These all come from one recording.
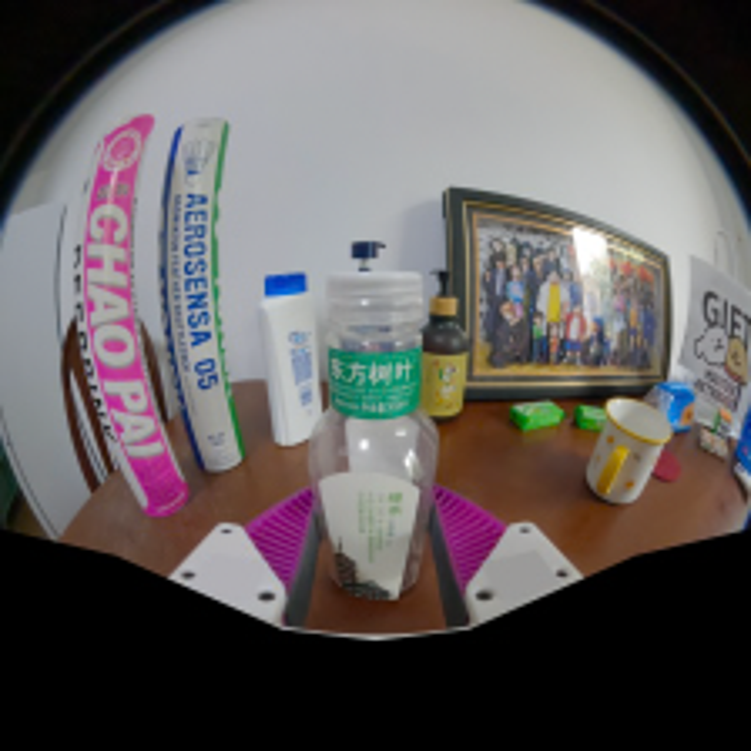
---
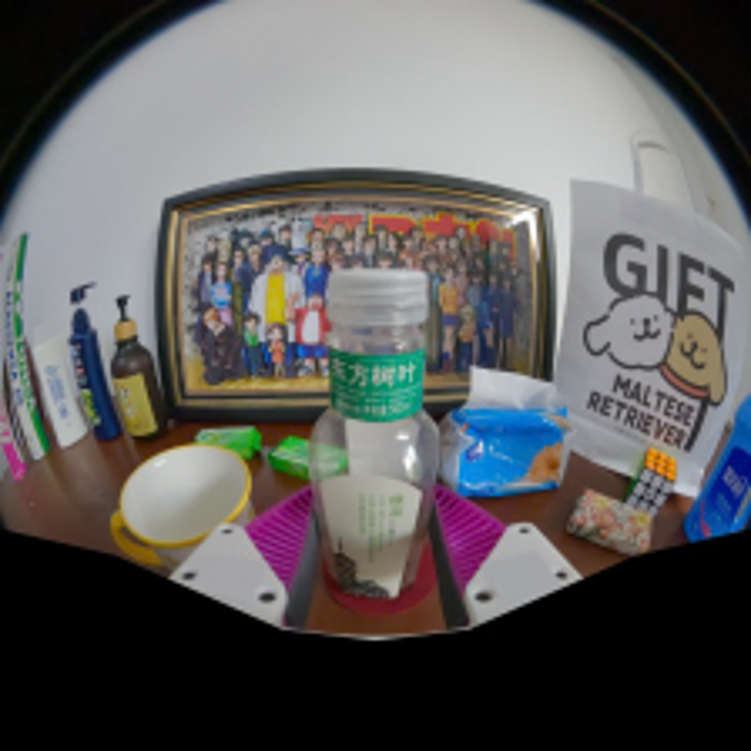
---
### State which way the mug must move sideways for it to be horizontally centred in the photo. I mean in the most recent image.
Right.

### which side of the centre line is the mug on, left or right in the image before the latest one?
Right.

